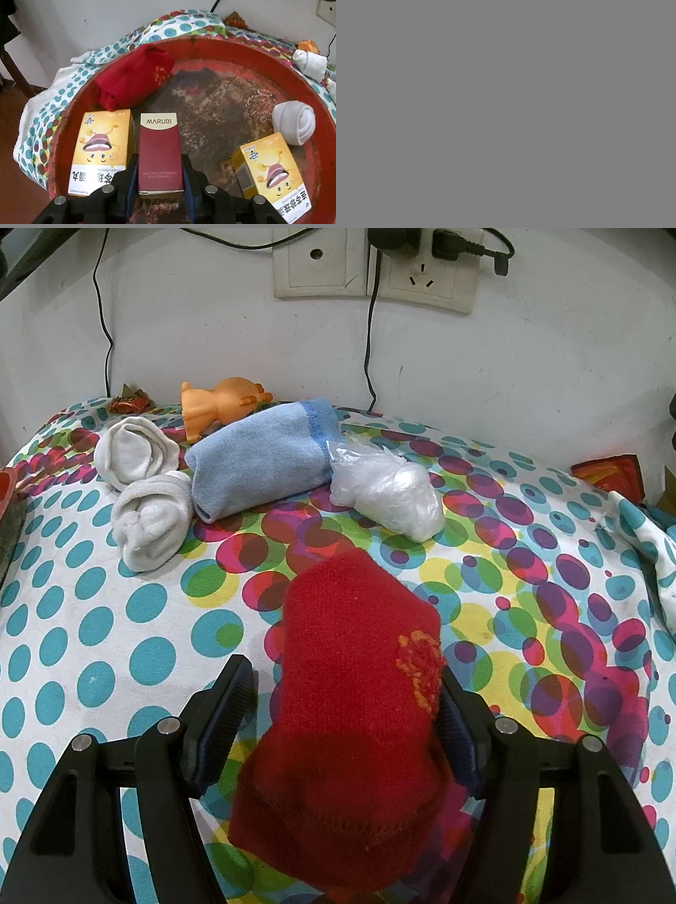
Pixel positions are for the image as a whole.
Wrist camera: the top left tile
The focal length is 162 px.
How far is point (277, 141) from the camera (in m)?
0.120
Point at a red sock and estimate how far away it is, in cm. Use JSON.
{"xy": [133, 75], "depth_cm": 15.8}
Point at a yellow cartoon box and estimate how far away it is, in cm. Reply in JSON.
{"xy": [101, 152], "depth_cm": 12.9}
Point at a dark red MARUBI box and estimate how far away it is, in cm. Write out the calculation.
Location: (159, 149)
Opposite edges: (138, 153), (180, 153)
Size in the image = 180 - 138 = 42 px
Actual size: about 2.8 cm
Distance = focal length * actual size / size in the image = 162 * 2.8 / 42 = 10.8 cm
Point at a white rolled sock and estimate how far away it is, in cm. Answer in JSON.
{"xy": [294, 124], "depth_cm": 12.2}
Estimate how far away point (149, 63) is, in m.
0.173
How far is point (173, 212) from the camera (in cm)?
12.2
